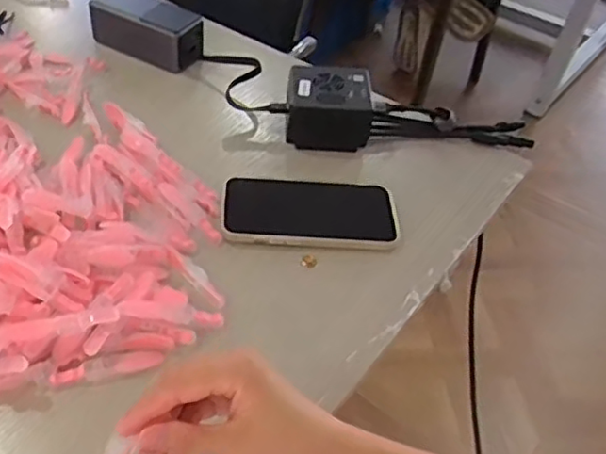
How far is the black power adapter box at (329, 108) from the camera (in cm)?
60.5
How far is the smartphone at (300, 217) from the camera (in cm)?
53.9
